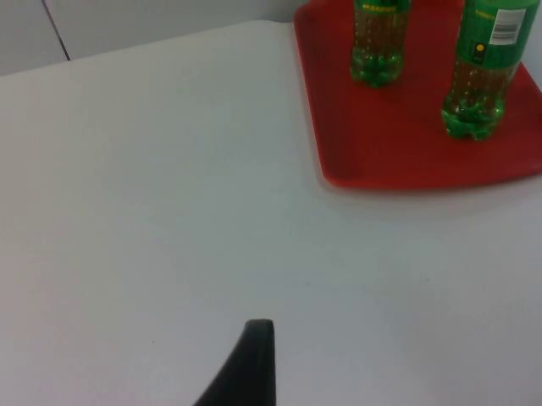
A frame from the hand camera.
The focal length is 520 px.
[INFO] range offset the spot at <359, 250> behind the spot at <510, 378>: 8.4 centimetres
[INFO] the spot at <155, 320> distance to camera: 44.6 centimetres
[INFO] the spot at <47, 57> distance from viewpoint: 69.7 centimetres
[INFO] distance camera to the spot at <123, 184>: 55.2 centimetres
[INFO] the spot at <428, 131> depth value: 56.9 centimetres
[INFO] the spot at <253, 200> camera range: 52.5 centimetres
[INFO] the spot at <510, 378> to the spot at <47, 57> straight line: 65.6 centimetres
